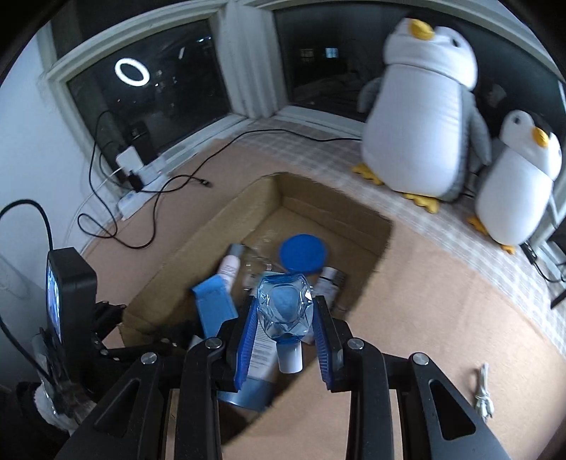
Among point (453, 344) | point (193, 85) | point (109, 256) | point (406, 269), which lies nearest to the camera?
point (453, 344)

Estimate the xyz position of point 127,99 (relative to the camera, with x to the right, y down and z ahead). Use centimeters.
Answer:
(-33.9, -31.4, 29.7)

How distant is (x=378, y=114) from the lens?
0.25 metres

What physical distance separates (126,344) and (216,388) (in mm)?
168

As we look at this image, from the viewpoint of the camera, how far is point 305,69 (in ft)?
1.34

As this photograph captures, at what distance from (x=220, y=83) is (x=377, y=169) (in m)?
0.46

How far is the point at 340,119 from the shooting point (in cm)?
42.2

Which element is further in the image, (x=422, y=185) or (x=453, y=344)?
(x=422, y=185)

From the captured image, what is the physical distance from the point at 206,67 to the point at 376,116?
43.1cm

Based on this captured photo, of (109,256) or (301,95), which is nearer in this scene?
(109,256)

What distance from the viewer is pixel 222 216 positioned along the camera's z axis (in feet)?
0.78

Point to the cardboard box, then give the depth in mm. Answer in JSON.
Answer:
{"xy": [336, 216], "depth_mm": 248}

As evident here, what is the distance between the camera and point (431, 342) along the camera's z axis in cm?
17.5

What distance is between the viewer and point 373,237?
224 mm

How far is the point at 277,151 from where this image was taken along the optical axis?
1.322ft

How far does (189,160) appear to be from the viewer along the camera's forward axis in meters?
0.44

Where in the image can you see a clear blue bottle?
[284, 312]

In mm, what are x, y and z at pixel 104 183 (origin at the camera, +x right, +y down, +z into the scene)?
(-368, -126, 319)

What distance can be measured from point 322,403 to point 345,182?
0.30m
